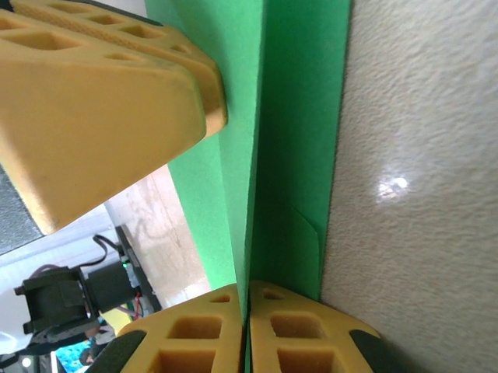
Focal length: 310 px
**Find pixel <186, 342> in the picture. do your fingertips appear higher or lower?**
higher

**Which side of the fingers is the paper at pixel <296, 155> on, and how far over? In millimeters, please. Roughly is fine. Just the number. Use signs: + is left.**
-10

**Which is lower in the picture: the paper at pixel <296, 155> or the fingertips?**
the fingertips

